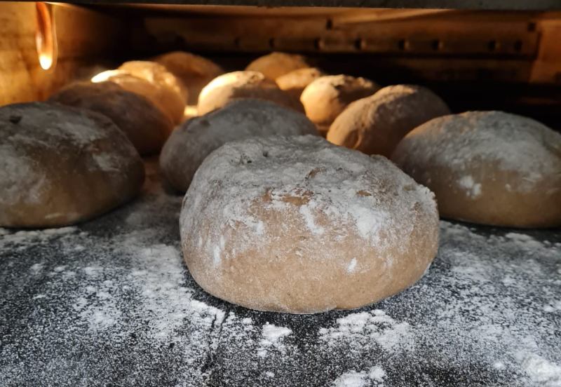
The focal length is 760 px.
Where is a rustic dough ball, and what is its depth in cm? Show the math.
Pixel: (304, 226)
Edge pixels: (180, 218), (437, 235)
Span in pixels = √((437 − 180)² + (235 − 218)²) = 258 px
True span ≈ 21.0 cm
Distance = focal length × true span / span in pixels = 760 × 21.0 / 258 = 61.9 cm
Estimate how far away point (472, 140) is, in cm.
76.4
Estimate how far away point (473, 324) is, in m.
0.600
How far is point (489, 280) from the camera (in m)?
0.655
